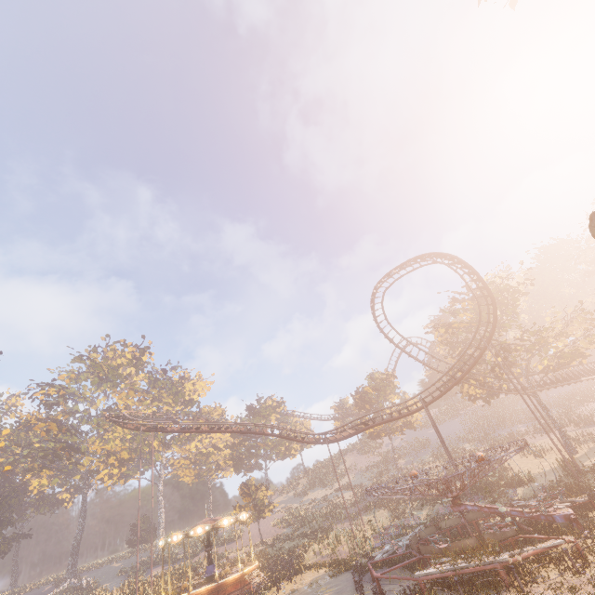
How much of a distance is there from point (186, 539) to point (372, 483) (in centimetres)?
3689

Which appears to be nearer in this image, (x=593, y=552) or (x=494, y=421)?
(x=593, y=552)

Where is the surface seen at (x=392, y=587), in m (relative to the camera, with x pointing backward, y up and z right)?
(-15.22, -14.81, 4.87)

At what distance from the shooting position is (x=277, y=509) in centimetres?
5459

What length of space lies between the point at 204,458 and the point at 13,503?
30.3 metres

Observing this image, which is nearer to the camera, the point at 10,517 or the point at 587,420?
the point at 587,420

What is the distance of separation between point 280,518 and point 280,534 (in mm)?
6173

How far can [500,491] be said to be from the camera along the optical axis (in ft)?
82.0

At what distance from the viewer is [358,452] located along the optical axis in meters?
70.8

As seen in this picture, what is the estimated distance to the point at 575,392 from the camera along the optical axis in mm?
50906

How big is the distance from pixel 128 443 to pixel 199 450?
14.3 meters

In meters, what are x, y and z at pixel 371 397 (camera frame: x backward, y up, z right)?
(-50.12, -16.84, 12.45)

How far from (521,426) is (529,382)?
62.7 ft

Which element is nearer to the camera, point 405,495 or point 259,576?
point 405,495

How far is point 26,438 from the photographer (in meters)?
63.9

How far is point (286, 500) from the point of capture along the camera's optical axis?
5900 centimetres

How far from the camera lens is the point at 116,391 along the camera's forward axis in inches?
2442

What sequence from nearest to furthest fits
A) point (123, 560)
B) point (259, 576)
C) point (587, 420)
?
point (259, 576) < point (587, 420) < point (123, 560)

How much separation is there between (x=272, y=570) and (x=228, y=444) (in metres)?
37.5

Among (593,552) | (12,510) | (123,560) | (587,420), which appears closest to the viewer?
(593,552)

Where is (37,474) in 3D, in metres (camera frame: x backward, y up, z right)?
(-53.88, -32.07, -47.06)

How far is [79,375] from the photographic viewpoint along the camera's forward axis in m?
57.8

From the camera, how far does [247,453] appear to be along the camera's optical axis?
56219 millimetres
